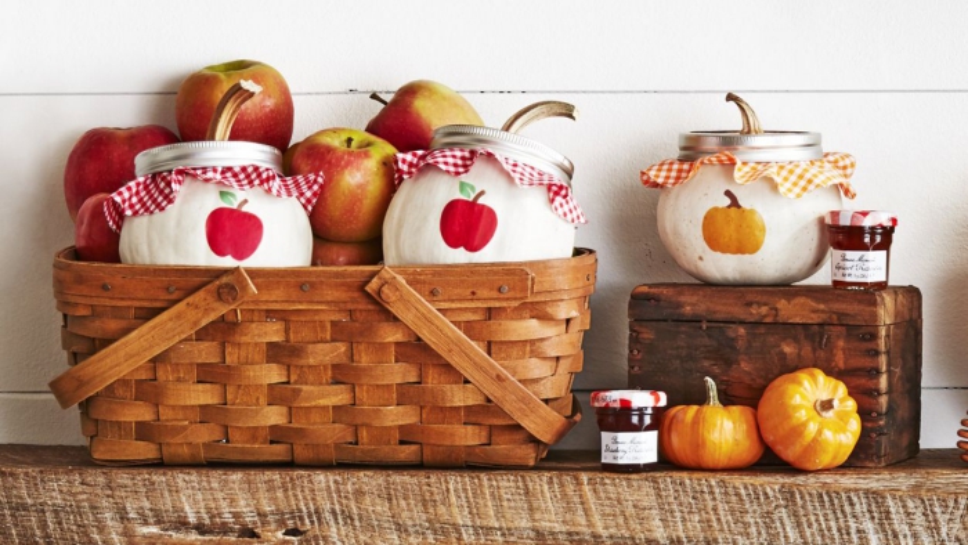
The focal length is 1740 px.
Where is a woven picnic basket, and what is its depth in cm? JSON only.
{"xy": [324, 360], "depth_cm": 107.3}
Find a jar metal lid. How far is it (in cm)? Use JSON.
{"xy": [751, 145], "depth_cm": 111.8}
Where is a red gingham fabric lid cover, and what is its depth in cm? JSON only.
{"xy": [228, 176], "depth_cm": 107.4}
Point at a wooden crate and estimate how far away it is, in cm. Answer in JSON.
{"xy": [783, 347], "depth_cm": 111.0}
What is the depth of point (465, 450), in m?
1.086
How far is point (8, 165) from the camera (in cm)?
125.2
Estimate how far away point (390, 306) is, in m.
1.064
